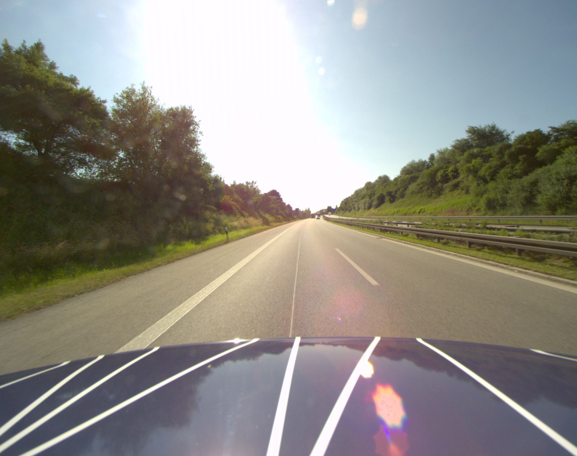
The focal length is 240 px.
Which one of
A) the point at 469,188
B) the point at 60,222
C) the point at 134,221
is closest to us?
the point at 60,222

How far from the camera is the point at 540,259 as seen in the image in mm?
5468

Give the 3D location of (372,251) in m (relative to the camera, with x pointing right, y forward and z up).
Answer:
(3.93, 10.93, -1.09)

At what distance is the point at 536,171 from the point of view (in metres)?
26.9

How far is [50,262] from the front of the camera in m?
8.54

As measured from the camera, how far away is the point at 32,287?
7.32 m

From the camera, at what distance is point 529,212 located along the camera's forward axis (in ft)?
74.8

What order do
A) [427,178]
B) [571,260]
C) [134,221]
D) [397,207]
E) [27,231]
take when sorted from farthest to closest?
[397,207] → [427,178] → [134,221] → [27,231] → [571,260]

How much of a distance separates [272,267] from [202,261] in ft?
11.1

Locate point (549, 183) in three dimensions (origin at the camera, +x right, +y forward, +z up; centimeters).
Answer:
(2559, 2187, 438)

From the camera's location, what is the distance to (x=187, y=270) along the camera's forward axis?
7.92 metres

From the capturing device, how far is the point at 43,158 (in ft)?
47.4

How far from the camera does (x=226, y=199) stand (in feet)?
122

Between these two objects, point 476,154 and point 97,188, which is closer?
point 97,188

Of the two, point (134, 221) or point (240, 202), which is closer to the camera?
point (134, 221)

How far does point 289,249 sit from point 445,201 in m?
43.1

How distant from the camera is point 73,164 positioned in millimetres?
17436

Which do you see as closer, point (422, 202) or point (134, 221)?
point (134, 221)

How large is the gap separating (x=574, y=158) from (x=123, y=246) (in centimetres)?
4011

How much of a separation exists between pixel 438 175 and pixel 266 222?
40.0m

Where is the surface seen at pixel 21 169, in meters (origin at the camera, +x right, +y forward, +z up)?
(-12.80, 11.78, 2.82)

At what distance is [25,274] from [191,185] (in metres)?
17.9

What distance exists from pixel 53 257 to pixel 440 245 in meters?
15.3
